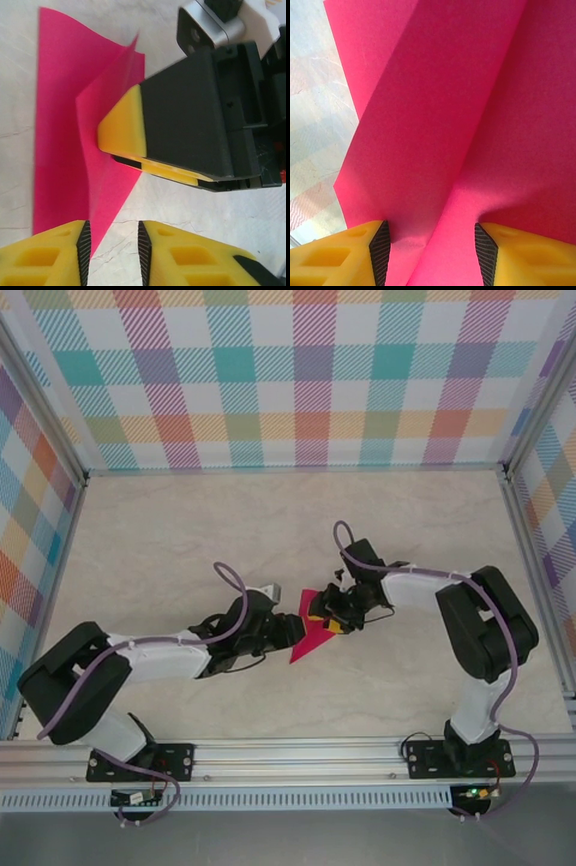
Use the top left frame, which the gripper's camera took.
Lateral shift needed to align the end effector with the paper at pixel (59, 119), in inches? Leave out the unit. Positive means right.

-1.3

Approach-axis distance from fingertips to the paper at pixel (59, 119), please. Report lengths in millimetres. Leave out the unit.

68

